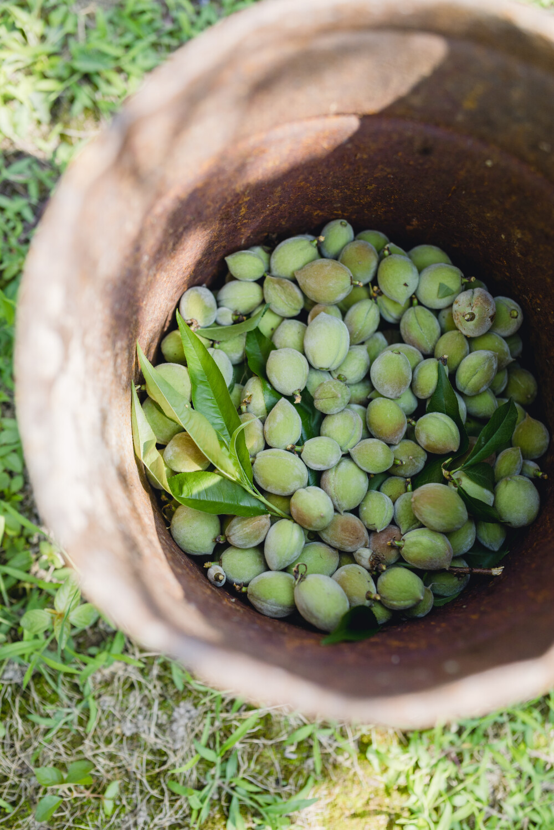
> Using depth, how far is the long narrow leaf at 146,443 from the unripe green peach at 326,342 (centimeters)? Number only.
16.7
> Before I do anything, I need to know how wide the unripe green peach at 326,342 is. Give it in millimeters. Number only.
36
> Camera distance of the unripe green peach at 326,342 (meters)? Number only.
0.618
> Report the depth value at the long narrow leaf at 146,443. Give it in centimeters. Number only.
55.8
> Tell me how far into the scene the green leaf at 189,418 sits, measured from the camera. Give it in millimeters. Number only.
553
